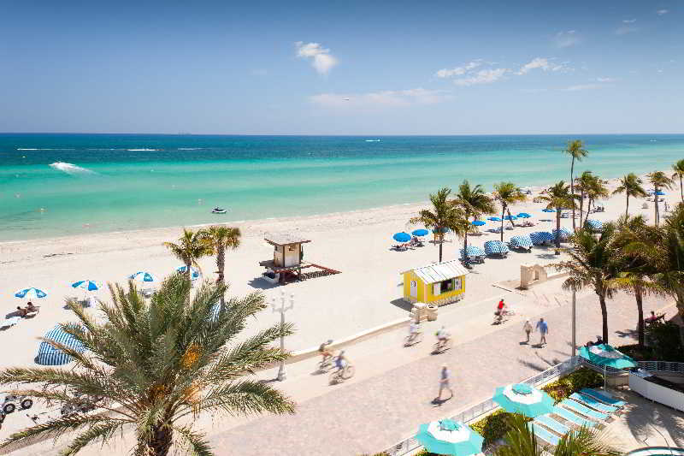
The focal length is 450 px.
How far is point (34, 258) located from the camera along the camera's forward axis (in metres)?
32.4

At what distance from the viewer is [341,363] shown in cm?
1445

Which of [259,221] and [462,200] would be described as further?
[259,221]

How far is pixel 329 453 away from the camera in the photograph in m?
10.6

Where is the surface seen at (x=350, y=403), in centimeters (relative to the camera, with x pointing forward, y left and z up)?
(1286, -23, -498)

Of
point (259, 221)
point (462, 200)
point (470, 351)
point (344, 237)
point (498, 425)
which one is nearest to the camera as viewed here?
point (498, 425)

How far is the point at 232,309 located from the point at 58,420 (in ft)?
11.7

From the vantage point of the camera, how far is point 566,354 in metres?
16.0

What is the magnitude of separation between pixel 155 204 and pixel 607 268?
52154 mm

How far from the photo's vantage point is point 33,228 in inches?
1684

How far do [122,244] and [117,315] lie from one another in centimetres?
3115

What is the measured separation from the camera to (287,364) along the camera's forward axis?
1586 centimetres

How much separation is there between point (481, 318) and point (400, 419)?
9002 millimetres

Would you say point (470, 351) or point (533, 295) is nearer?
point (470, 351)

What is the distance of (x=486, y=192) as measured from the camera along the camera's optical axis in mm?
73062

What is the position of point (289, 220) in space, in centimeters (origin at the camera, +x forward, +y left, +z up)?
(4916, 572, 84)

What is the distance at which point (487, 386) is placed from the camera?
13.8 metres

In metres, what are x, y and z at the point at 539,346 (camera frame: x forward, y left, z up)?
(16.59, -7.26, -4.33)

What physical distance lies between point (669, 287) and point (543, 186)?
70.3 meters

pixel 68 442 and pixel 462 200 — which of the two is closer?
pixel 68 442

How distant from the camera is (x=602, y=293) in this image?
1507 centimetres

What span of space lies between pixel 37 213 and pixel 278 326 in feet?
166

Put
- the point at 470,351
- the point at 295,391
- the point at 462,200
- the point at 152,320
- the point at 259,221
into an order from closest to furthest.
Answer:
the point at 152,320
the point at 295,391
the point at 470,351
the point at 462,200
the point at 259,221
